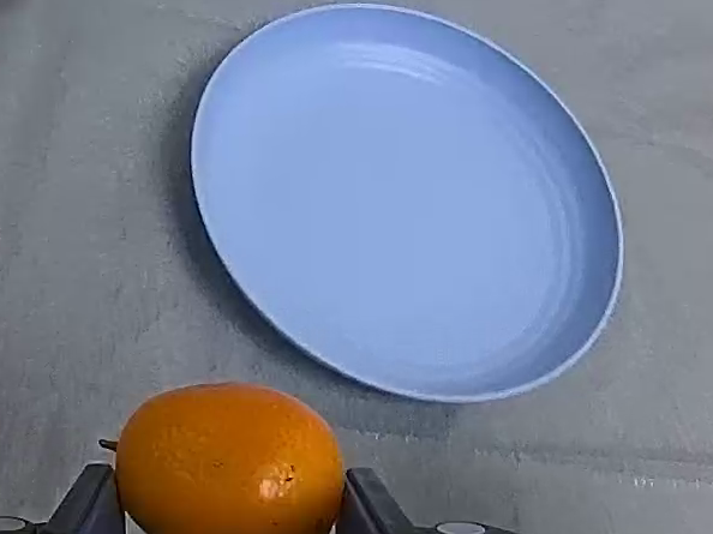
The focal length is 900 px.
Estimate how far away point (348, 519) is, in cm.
13.5
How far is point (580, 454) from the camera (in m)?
0.34
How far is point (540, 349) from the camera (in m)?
0.34
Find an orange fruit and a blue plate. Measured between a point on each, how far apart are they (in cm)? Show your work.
Orange fruit: pixel (231, 474), depth ≈ 13.7 cm
Blue plate: pixel (396, 192), depth ≈ 37.1 cm
Gap in the image plane ≈ 9.4 cm
Depth gap = 37.1 - 13.7 = 23.4 cm
Distance = √(gap in the image plane² + depth gap²) = √(9.4² + 23.4²) = 25.2 cm
